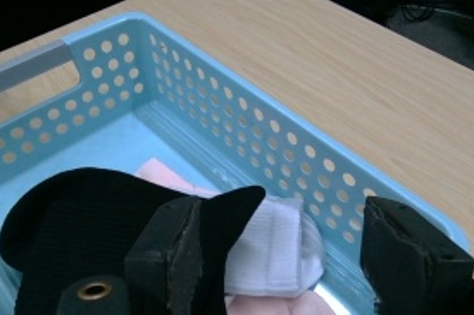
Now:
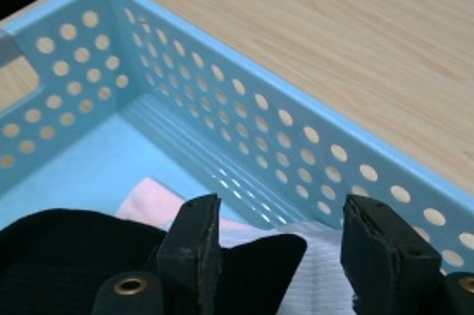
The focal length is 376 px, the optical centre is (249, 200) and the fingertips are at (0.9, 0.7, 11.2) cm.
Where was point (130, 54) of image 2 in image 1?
[148, 68]
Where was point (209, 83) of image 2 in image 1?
[207, 91]
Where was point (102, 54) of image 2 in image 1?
[127, 65]
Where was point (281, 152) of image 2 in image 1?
[270, 153]
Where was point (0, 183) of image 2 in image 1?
[38, 154]
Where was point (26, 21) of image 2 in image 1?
[80, 36]
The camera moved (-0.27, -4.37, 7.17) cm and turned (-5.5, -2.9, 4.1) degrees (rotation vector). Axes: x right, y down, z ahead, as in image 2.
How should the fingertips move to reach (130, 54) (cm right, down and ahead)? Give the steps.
Match in image 1: (148, 68)
Lens distortion: small
Corrected for the turn = (148, 68) rotated by (5.5, 2.9, -4.1) degrees = (154, 35)
Disparity in x = 154 - 130 = 24 px
Pixels from centre = 154 - 249 = -95 px
Depth = (focal length × move right - pixels from centre × move ahead) / disparity = (376 × (-0.27) - (-95) × 7.17) / 24 = (-101.52 - (-681.15)) / 24 = 579.63 / 24 = 24.2 cm
Right of the camera ≈ -7.7 cm
Down from the camera ≈ -9.5 cm
From the fingertips = (right, down, depth) - fingertips = (-7.7, -9.5, 24.2) - (0.9, 0.7, 11.2) = (-8.6, -10.2, 13.0) cm
Is that point where the fingertips would close? no
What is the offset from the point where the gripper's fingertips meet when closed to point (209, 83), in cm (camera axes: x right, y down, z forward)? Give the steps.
Match in image 1: (207, 91)
Lens distortion: small
Corrected for the turn = (207, 91) rotated by (5.5, 2.9, -4.1) degrees = (216, 54)
Disparity in y = 54 - 83 = -29 px
Pixels from centre = 54 - 200 = -146 px
Depth = (focal length × move down - pixels from centre × move ahead) / disparity = (376 × (-4.37) - (-146) × 7.17) / (-29) = (-1643.12 - (-1046.82)) / (-29) = -596.3 / (-29) = 20.6 cm
Right of the camera = (x - centre x) × depth / focal length = (209 - 249) × 20.6 / 376 = -2.2 cm
Down from the camera = (y - centre y) × depth / focal length = (83 - 200) × 20.6 / 376 = -6.4 cm
From the fingertips = (right, down, depth) - fingertips = (-2.2, -6.4, 20.6) - (0.9, 0.7, 11.2) = (-3.1, -7.1, 9.4) cm
Is that point where the fingertips would close? no
